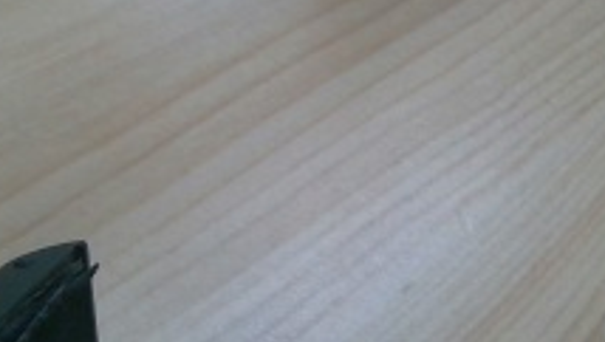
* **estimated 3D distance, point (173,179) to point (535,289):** 3.9 inches.
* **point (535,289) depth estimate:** 6.2 inches.
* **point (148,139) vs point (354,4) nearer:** Point (148,139).
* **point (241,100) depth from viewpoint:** 7.1 inches.
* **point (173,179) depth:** 6.4 inches.
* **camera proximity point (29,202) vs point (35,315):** Point (35,315).
